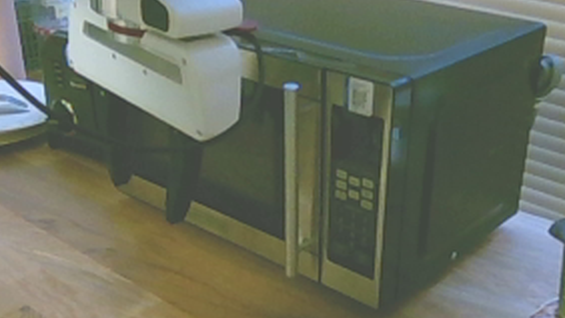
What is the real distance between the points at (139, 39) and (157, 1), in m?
0.055
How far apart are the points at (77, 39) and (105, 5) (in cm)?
10.9
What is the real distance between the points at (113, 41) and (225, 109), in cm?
13.2
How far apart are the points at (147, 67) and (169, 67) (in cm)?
2.7
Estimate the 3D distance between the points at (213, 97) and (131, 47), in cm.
10.2
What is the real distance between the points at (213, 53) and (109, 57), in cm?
12.9
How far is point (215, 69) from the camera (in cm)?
58.2
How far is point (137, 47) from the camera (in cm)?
63.4
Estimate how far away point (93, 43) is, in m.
0.678
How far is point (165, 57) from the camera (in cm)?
60.9
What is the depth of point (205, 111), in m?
0.588
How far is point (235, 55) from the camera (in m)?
0.593
